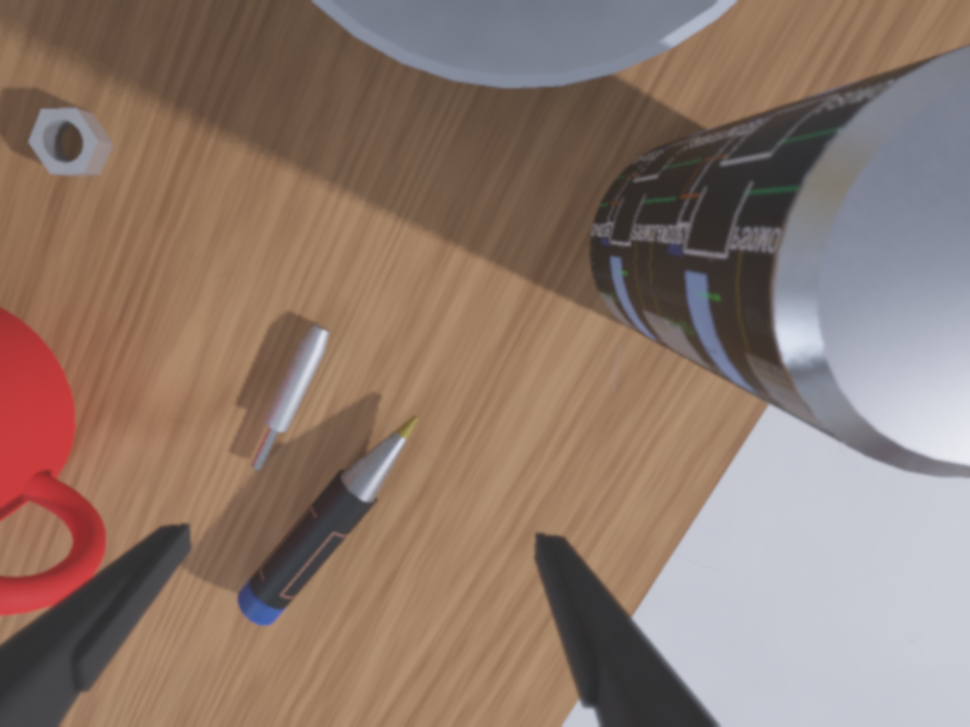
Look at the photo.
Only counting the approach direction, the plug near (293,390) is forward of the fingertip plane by 10.7 cm.
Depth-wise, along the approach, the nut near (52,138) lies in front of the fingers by 11.0 cm.
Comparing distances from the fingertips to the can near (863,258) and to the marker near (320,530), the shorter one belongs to the can.
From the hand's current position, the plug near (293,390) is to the left.
